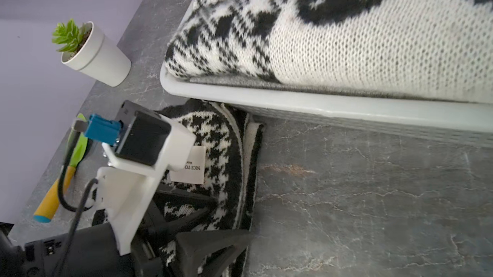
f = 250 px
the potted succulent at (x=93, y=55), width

~8.0 cm.

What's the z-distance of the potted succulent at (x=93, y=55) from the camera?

~45.6 cm.

